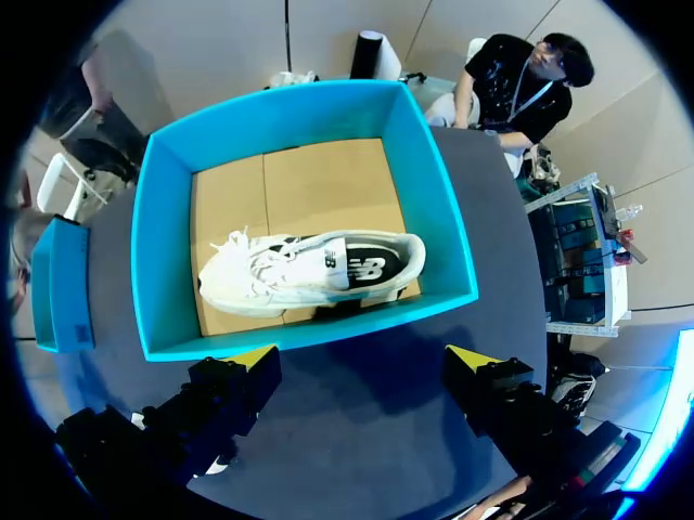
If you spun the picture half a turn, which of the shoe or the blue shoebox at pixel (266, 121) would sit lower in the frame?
The blue shoebox.
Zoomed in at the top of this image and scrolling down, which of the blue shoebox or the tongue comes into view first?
The blue shoebox.
